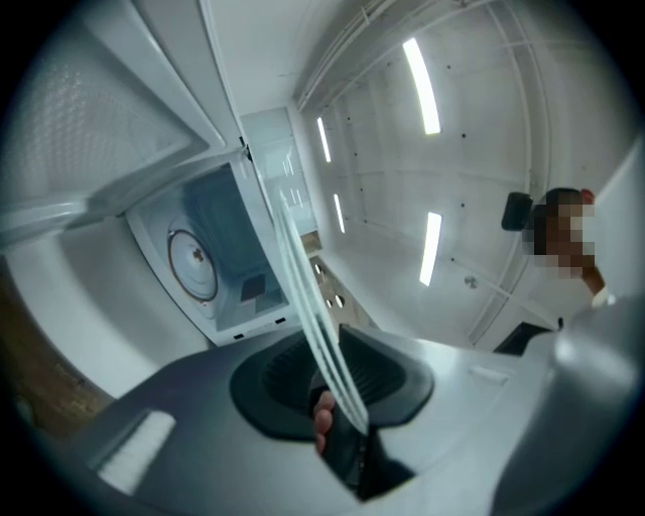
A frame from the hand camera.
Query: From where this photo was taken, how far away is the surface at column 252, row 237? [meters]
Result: 0.456
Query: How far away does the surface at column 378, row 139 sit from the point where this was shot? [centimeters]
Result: 262.3
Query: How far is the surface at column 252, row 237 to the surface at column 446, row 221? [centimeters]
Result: 280.8
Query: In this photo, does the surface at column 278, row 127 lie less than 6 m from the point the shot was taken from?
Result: yes
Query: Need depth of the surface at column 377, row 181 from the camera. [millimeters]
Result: 3179
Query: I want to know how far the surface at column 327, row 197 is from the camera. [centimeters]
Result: 460.5
